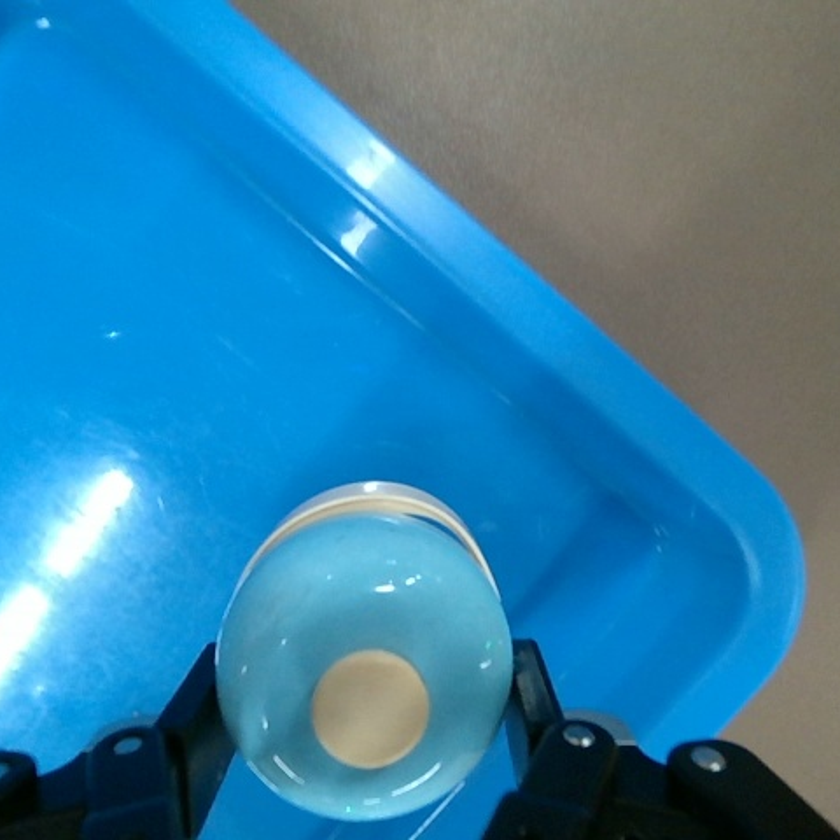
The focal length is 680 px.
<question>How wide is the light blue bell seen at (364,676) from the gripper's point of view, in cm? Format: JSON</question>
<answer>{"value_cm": 5.6}</answer>
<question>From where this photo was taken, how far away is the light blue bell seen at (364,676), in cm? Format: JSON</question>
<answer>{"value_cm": 11.6}</answer>
